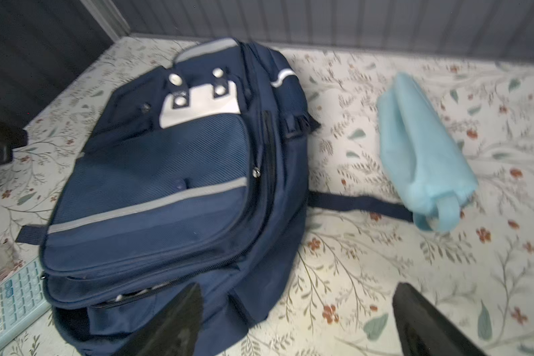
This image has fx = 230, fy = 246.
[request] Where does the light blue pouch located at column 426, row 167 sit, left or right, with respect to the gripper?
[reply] right
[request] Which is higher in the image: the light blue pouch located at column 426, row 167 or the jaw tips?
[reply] the light blue pouch located at column 426, row 167
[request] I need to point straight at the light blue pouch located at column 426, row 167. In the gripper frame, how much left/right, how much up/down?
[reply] 14.8 cm to the right, 2.9 cm down
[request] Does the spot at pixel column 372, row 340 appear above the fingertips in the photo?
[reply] no
